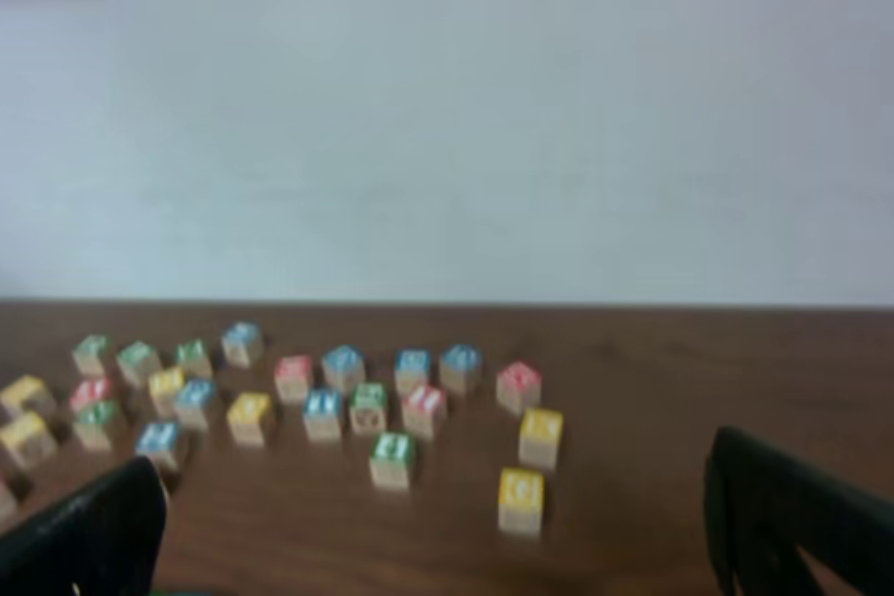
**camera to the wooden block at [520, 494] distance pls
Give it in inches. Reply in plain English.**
From the lens, the wooden block at [520, 494] is about 15.1 inches away.

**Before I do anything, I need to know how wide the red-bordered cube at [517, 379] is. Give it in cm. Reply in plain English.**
The red-bordered cube at [517, 379] is approximately 3.9 centimetres in width.

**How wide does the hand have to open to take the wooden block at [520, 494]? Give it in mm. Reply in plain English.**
The true width of the wooden block at [520, 494] is 30 millimetres.

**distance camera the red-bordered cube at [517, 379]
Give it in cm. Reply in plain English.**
In camera coordinates, the red-bordered cube at [517, 379] has a depth of 48.6 centimetres.

